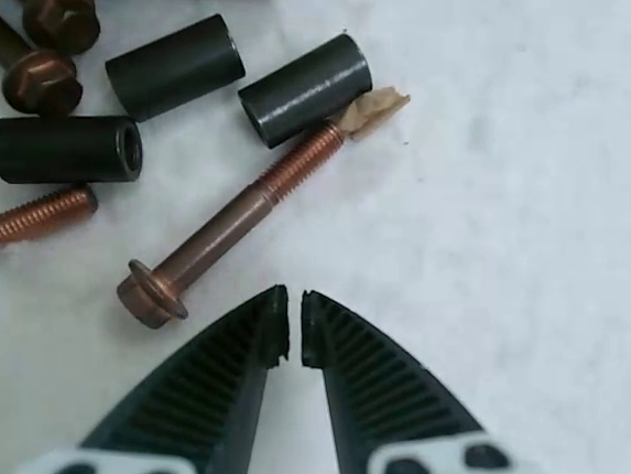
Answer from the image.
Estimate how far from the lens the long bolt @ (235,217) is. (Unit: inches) Approx. 5.4in.
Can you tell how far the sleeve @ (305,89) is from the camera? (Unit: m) Approx. 0.137m.
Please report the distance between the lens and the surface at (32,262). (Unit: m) Approx. 0.149m.
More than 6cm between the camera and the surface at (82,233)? Yes.
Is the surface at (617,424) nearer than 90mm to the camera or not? No.
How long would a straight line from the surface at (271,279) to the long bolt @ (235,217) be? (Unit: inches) Approx. 0.9in.
